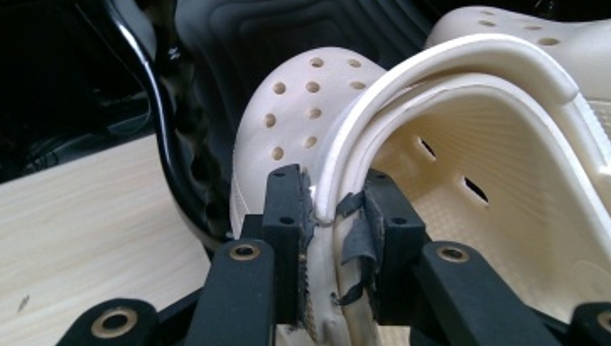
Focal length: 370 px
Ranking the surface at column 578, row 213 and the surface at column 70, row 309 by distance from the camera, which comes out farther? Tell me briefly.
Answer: The surface at column 70, row 309.
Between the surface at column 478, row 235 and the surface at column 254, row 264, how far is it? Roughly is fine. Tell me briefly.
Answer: About 129 millimetres, straight-line.
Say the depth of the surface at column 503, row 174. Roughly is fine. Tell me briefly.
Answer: Roughly 135 millimetres.
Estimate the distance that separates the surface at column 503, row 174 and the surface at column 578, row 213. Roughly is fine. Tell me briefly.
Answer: About 37 millimetres, straight-line.
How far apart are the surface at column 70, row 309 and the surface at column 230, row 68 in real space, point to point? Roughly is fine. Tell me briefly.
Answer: Estimated: 239 millimetres.
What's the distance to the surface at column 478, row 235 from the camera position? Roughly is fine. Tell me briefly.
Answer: That's 163 millimetres.
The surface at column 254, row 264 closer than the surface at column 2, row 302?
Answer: yes
